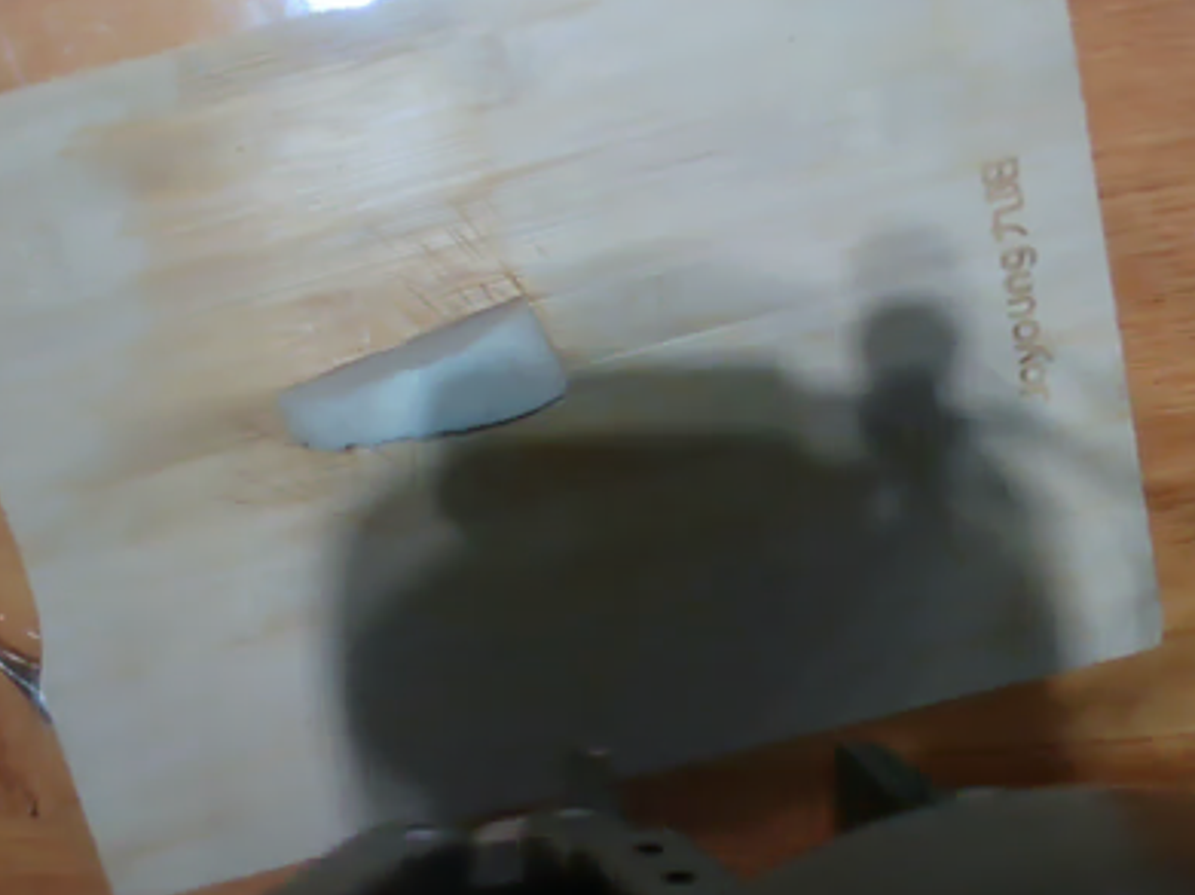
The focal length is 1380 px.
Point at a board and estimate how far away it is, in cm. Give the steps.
Position in the image: (707, 132)
Opposite edges: (5, 507), (1103, 234)
Span in pixels = √((1103 - 5)² + (507 - 234)²) = 1131 px
Physical span ≈ 32.3 cm
Depth = focal length · physical span / span in pixels = 1380 · 32.3 / 1131 = 39.4 cm
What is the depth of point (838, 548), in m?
0.409
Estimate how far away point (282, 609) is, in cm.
40.9
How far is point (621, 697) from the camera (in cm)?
41.7
